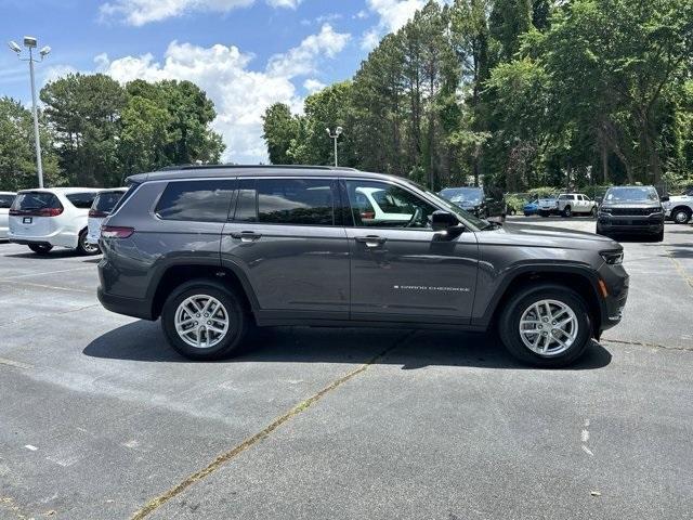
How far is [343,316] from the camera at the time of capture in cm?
545

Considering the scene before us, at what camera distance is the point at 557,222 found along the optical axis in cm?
2800

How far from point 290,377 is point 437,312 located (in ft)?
4.71

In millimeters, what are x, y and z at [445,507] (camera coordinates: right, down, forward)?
(511, 1277, 3035)

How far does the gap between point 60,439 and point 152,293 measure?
1934 millimetres

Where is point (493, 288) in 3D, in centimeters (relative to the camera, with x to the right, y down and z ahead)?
(130, 25, 521)

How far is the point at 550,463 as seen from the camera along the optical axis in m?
3.49

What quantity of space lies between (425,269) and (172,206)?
2.49 m

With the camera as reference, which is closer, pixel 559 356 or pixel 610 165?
pixel 559 356

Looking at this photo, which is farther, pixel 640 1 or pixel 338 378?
pixel 640 1

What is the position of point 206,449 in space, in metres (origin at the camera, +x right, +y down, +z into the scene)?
(-0.88, 1.19, 3.70)

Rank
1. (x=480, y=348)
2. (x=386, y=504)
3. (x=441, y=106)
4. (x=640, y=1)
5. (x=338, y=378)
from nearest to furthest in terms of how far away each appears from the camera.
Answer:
(x=386, y=504) → (x=338, y=378) → (x=480, y=348) → (x=640, y=1) → (x=441, y=106)

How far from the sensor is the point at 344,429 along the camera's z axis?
13.0ft

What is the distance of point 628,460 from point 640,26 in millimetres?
30883

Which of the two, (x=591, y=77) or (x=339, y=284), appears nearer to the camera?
(x=339, y=284)

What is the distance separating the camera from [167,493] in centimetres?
319

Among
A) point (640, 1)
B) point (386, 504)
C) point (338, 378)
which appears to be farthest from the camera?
point (640, 1)

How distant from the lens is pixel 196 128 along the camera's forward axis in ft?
209

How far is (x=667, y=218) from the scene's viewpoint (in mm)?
26328

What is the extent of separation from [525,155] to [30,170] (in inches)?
1681

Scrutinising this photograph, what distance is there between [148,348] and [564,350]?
4.06 m

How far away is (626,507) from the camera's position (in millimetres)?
3025

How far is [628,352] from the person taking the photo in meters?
5.73
